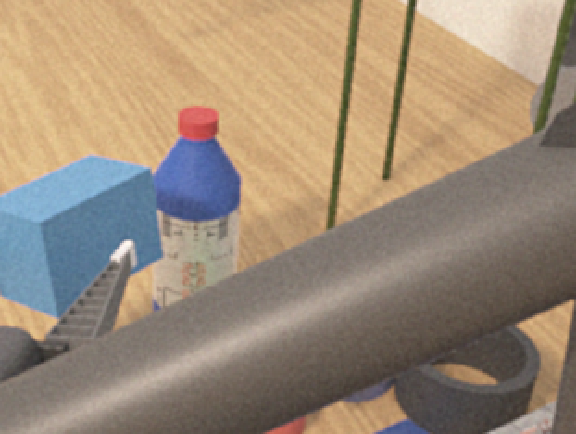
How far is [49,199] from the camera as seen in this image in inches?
22.67

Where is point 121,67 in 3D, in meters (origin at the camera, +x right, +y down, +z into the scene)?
(-0.209, -0.188, 1.192)

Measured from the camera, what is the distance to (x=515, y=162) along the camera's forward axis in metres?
0.305

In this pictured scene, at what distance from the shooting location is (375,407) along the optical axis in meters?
0.706

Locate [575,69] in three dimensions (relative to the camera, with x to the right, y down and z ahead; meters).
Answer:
(0.256, -0.132, 0.899)

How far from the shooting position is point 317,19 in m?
1.372

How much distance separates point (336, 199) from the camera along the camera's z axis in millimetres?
880

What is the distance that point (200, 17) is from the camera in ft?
4.444

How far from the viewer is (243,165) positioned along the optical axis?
3.276ft

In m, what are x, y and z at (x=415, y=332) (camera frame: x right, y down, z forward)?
(0.039, 0.036, 0.299)

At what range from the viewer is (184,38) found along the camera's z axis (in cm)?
128.7

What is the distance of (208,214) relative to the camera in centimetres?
70.5
